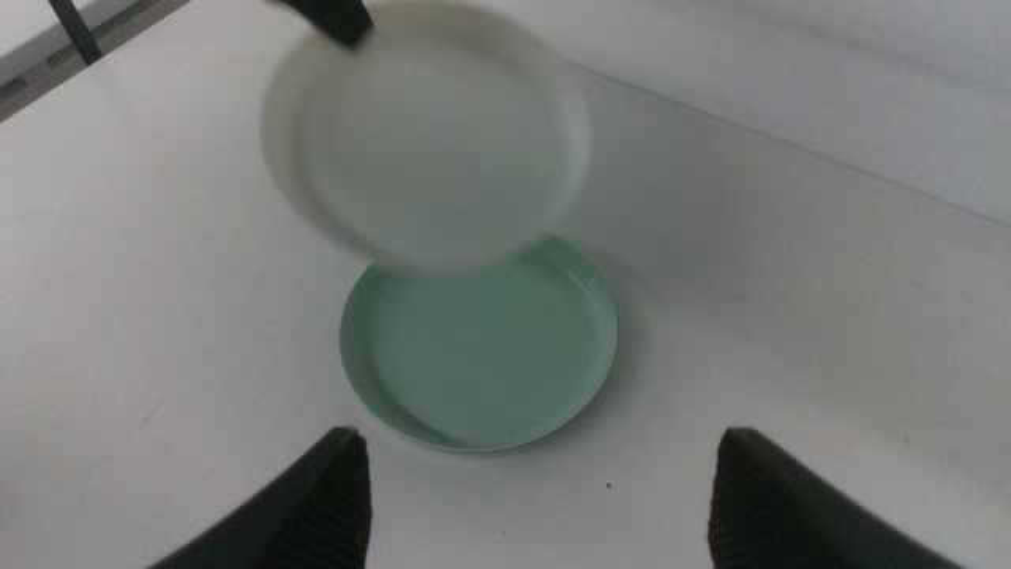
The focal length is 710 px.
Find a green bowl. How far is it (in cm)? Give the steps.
Position in the image: (481, 356)
Endpoints: (347, 373), (616, 329)
Size in the image = sqrt((616 - 347)^2 + (373 - 329)^2) = 273 px
Real size: about 17.9 cm
Depth = focal length * real size / size in the image = 710 * 17.9 / 273 = 46.6 cm
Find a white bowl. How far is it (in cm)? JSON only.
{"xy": [427, 150], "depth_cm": 42.2}
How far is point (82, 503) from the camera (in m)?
0.437
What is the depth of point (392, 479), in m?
0.434
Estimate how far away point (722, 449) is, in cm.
11.2
